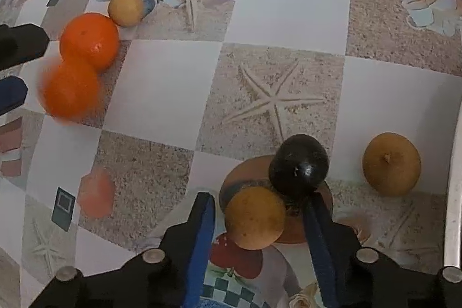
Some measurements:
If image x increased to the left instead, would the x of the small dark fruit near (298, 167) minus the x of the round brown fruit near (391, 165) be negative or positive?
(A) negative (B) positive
(B) positive
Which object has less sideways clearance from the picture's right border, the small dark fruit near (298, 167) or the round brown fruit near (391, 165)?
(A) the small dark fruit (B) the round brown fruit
(B) the round brown fruit
